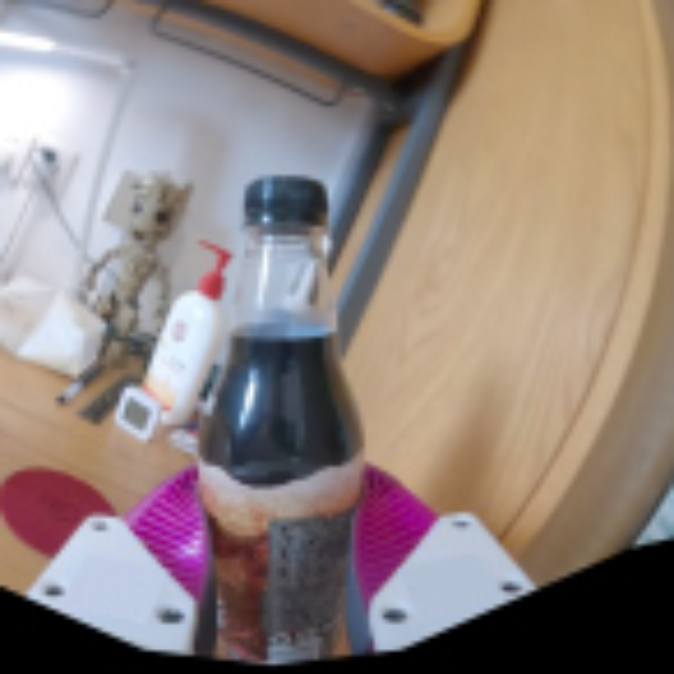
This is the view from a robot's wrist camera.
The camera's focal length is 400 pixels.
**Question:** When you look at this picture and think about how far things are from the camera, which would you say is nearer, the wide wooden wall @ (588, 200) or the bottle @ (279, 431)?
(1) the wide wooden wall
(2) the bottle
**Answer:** (2)

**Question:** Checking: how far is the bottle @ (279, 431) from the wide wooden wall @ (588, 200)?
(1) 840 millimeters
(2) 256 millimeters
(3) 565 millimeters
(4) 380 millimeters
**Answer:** (2)

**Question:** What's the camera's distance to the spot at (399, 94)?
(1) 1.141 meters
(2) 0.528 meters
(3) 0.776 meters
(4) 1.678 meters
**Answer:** (2)

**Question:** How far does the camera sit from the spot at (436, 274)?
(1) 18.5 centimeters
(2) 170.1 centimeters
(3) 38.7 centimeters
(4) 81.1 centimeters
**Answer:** (3)

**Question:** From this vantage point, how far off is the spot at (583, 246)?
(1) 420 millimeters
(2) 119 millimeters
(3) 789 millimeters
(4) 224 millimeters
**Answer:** (4)

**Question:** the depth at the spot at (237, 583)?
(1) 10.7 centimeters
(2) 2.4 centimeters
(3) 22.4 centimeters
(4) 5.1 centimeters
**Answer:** (1)

